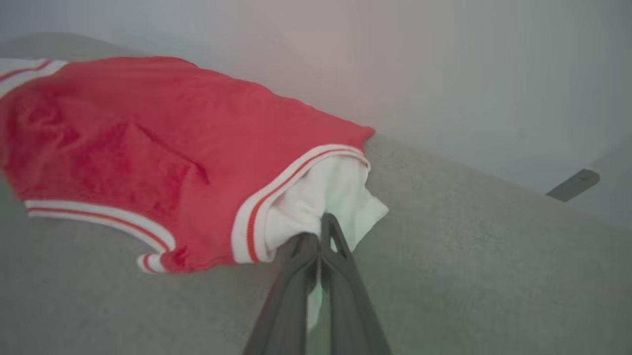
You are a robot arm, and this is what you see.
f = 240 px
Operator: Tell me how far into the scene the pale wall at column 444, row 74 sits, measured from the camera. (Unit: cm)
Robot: 28.7
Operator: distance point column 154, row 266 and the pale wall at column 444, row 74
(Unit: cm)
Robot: 34.9
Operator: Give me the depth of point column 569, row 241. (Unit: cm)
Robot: 22.4
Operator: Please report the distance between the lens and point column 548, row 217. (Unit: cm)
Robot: 23.8
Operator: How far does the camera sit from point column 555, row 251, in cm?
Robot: 21.8
